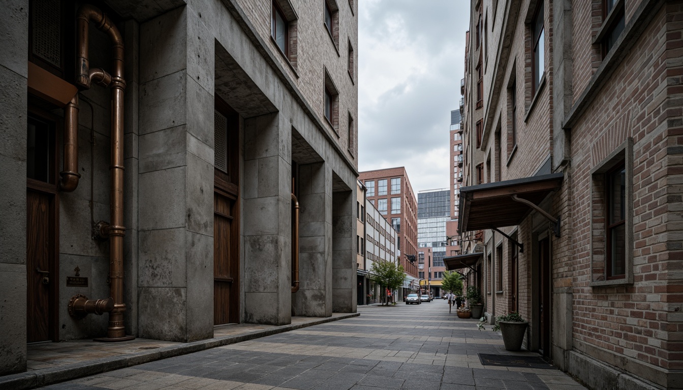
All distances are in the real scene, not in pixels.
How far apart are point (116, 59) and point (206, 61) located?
1.80m

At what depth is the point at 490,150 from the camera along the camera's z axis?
18750 mm

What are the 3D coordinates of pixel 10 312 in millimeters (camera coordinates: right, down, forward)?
(-3926, 1395, 5328)

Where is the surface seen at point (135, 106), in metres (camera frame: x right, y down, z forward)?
(-4.30, -1.85, 9.37)

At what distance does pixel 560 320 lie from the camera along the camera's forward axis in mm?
7164

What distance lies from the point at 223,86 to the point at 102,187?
4718 millimetres

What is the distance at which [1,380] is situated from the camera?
4.86 metres

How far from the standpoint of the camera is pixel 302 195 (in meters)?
19.2

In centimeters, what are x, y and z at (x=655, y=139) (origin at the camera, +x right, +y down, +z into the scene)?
(300, -53, 430)

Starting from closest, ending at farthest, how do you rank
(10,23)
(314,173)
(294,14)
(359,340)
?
(10,23) → (359,340) → (294,14) → (314,173)

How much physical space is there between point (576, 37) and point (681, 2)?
325cm

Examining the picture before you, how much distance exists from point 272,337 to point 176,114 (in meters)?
5.77

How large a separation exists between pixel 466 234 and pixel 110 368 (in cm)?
3845

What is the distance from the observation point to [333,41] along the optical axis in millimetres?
21797

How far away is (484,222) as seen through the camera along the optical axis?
11703 millimetres

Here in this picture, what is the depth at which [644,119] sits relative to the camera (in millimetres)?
4555

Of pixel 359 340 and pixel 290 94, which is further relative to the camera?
pixel 290 94

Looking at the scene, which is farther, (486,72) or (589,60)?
(486,72)

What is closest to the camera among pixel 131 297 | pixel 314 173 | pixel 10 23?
pixel 10 23

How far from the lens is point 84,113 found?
8.62m

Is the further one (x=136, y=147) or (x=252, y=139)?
(x=252, y=139)

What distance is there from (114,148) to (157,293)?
2900 millimetres

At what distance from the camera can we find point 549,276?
8.35 m
